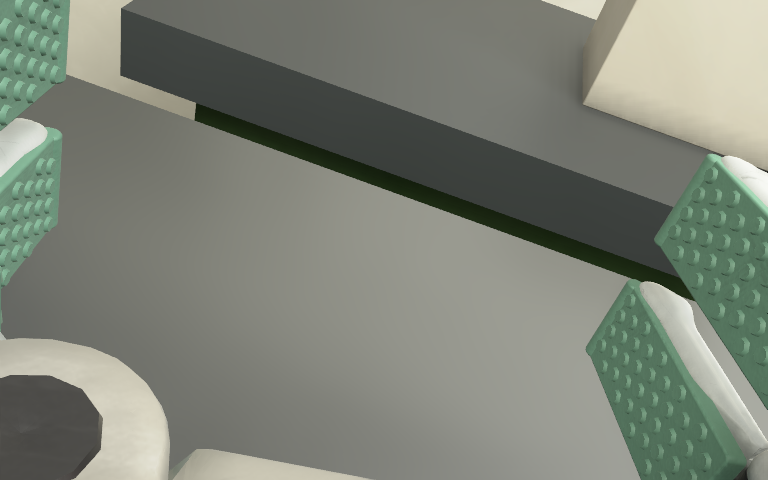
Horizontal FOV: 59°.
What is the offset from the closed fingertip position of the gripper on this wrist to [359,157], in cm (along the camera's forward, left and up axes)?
(62.8, 2.5, 8.2)

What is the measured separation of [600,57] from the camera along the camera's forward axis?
0.822m

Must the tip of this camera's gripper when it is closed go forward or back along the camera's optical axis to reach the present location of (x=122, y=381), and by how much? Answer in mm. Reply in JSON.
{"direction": "back", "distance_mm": 86}

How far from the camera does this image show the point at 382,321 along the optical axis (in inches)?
16.77

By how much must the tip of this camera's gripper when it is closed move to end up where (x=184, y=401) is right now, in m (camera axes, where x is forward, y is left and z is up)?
(0.220, 0.100, -0.093)

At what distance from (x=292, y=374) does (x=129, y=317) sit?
96 mm

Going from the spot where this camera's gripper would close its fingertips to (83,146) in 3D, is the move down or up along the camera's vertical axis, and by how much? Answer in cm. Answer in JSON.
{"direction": "up", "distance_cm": 5.5}

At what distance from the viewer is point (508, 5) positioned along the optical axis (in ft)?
3.349

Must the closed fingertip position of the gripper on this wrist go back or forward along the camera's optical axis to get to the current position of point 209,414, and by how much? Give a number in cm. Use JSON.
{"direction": "forward", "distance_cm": 21.9}

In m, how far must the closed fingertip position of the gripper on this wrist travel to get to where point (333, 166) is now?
0.711

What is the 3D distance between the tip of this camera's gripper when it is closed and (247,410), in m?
0.256

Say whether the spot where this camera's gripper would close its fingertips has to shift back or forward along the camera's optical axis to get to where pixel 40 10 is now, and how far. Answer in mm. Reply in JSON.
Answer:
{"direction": "back", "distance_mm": 31}

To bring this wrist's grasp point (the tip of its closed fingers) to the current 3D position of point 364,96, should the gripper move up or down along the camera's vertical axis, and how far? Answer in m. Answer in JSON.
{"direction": "up", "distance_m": 0.139}

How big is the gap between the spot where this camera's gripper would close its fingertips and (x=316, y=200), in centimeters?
37.2

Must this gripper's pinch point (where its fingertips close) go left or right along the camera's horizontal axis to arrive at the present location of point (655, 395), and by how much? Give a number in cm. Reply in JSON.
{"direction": "right", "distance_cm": 5.1}

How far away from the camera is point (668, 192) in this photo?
725 mm

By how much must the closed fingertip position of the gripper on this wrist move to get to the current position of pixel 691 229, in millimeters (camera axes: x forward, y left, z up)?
(-5, -58, -8)

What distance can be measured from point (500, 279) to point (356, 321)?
121mm

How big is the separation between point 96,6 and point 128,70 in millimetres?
577

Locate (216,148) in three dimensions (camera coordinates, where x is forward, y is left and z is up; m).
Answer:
(0.512, 0.126, 0.069)
